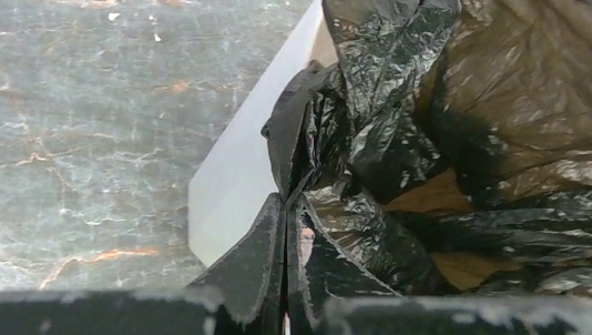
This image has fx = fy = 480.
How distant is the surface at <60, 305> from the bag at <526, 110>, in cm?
About 20.7 centimeters.
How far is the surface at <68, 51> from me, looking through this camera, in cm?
About 44.4 centimeters.
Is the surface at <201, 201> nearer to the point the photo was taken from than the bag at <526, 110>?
No.
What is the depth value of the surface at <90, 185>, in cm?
About 42.5 centimeters.
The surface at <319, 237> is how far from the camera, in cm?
About 10.5 centimeters.
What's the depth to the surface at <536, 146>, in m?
About 0.204 meters.
